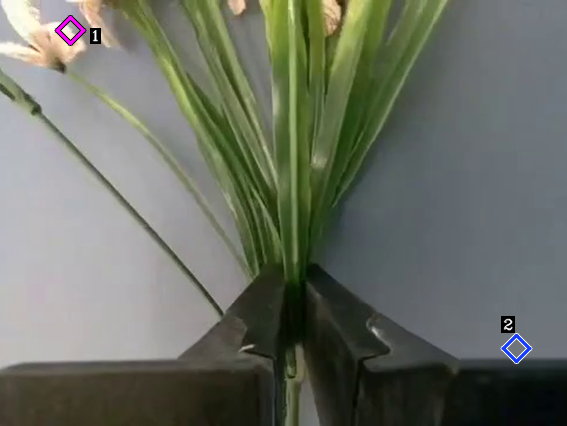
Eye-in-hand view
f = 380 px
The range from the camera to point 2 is 10.3 cm.
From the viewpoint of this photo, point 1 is 12.1 cm away.
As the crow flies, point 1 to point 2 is 16.3 cm.
